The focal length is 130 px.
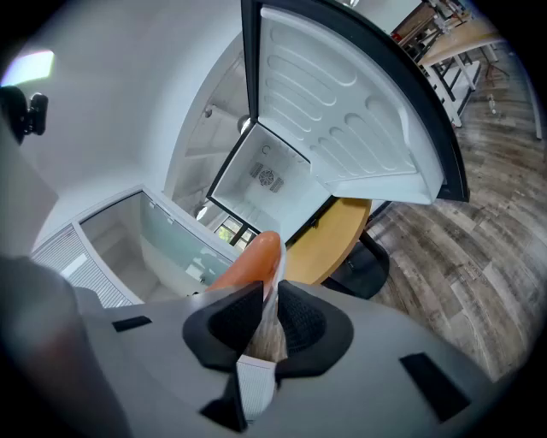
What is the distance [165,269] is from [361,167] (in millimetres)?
2870

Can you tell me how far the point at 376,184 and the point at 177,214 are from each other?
1.769m

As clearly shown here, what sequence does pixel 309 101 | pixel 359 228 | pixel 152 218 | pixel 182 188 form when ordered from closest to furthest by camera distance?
pixel 309 101
pixel 359 228
pixel 152 218
pixel 182 188

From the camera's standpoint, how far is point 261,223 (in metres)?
0.662

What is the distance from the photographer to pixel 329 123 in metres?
0.227

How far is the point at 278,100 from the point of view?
0.817 feet

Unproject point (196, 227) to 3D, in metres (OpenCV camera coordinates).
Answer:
(-0.909, 0.127, 1.396)

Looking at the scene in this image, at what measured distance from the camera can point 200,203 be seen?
380.6 cm

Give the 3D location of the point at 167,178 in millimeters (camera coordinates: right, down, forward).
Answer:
(-1347, -496, 1337)

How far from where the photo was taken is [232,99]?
2467mm

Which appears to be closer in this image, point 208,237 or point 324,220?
point 324,220

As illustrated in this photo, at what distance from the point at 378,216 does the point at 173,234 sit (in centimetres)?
238.6

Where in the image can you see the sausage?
(246, 263)

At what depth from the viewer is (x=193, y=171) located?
326.8 centimetres

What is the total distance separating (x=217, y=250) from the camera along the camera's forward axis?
146.4cm

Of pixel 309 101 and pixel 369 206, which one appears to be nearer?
pixel 309 101

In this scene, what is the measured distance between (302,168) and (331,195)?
0.824 ft

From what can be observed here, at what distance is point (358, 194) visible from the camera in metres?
0.310
